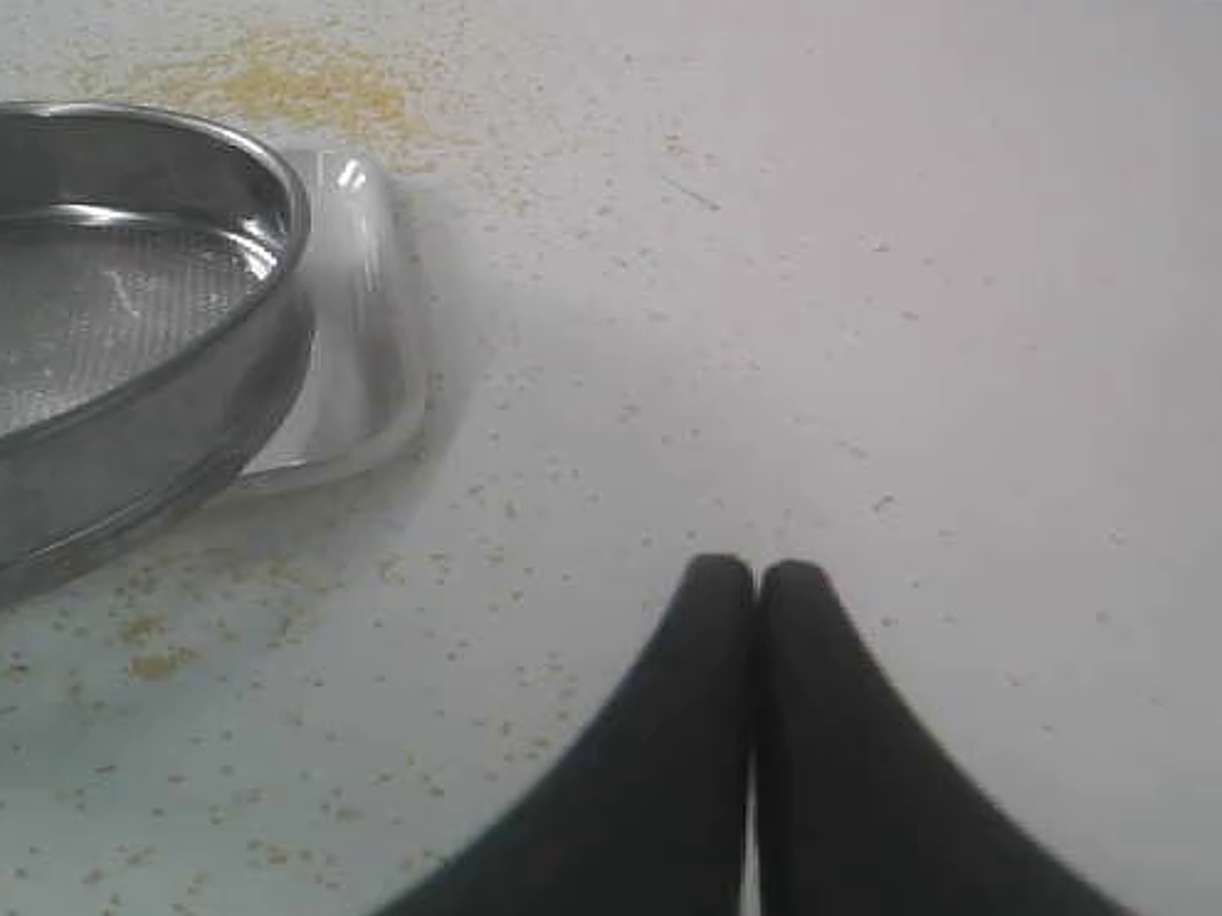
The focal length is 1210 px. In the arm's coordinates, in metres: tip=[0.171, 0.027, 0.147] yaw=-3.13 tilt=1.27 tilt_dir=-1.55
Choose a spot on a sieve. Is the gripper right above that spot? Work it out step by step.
Sieve: at (119, 334)
Spot straight below the gripper: below the image
Gap right in the image ~ -0.201 m
Gap up in the image ~ 0.230 m
Image right, in the arm's axes = (cos(yaw), sin(yaw)) = (cos(-3.13), sin(-3.13)) = (-1.000, -0.012)
Image up, in the arm's axes = (-sin(yaw), cos(yaw)) = (0.012, -1.000)
Move = gap right * image right + gap up * image up = -0.201 * (-1.000, -0.012) + 0.230 * (0.012, -1.000) = (0.204, -0.228) m
Goal = tip + move = (0.171, 0.027) + (0.204, -0.228) = (0.375, -0.201) m
Length of the move = sqrt(0.204**2 + (-0.228)**2) = 0.306 m
Lined up (within 0.02 m)? 0.306 >= 0.02, so no
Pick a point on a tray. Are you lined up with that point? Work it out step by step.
Tray: at (354, 324)
Spot straight below the gripper: below the image
Gap right in the image ~ -0.134 m
Gap up in the image ~ 0.249 m
Image right, in the arm's axes = (cos(yaw), sin(yaw)) = (cos(-3.13), sin(-3.13)) = (-1.000, -0.012)
Image up, in the arm's axes = (-sin(yaw), cos(yaw)) = (0.012, -1.000)
Move = gap right * image right + gap up * image up = -0.134 * (-1.000, -0.012) + 0.249 * (0.012, -1.000) = (0.137, -0.247) m
Goal = tip + move = (0.171, 0.027) + (0.137, -0.247) = (0.308, -0.220) m
Length of the move = sqrt(0.137**2 + (-0.247)**2) = 0.282 m
Lined up (within 0.02 m)? 0.282 >= 0.02, so no
